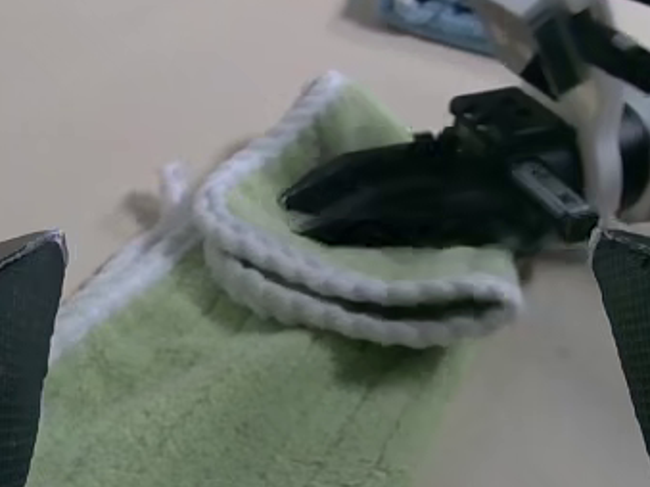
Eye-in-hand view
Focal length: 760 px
**Camera-to-point 198,87 range? Reply in plain English.**
Point 198,87 is at a depth of 0.378 m.

**I need to know: is point 254,347 over 0.6 m from the camera? (yes/no)**
No.

**Where along the depth axis is point 357,54, counting from the camera? Reply in plain English.**
Point 357,54 has a depth from the camera of 0.481 m.

**Please identify which of point 294,418 and point 499,384 is nearest the camera. Reply in plain English.**
Weighing point 294,418 against point 499,384 for camera distance, the nearer is point 294,418.

**So how far away from us is point 144,165 in this picture? Reply in plain English.**
The z-distance from the camera to point 144,165 is 0.305 m.

**How far apart, point to point, are point 198,87 and point 499,384? Reply in plain English.**
The distance of point 198,87 from point 499,384 is about 0.215 m.

